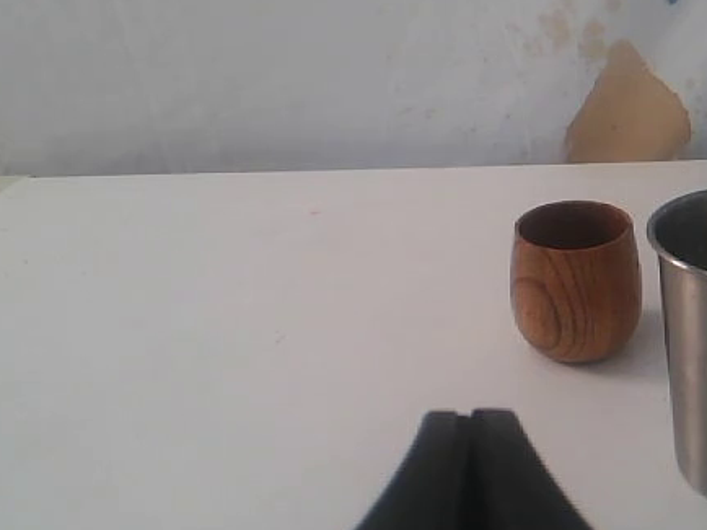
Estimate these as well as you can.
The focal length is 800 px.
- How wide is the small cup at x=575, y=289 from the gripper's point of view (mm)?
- Close to 67 millimeters.
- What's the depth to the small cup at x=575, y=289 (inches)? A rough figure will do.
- 16 inches, roughly.
